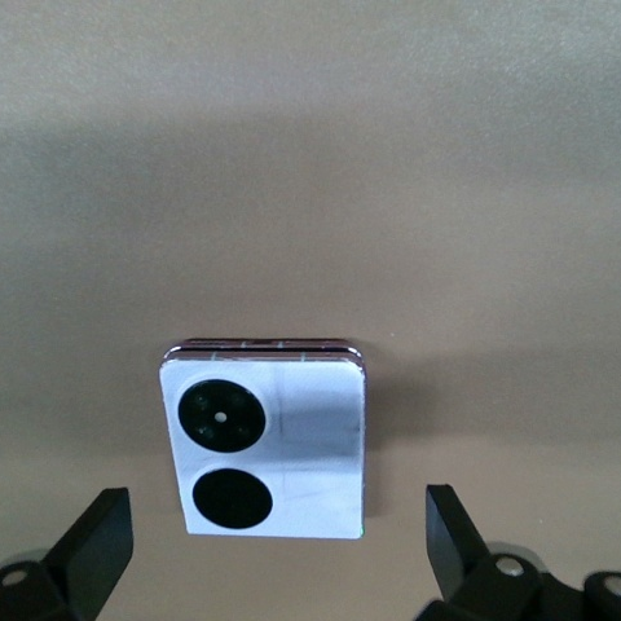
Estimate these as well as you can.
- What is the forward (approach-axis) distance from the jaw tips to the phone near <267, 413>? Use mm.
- 14mm along the approach axis.
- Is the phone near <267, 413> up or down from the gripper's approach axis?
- It's up in the gripper's frame.
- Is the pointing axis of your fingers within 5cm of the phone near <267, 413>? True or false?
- True
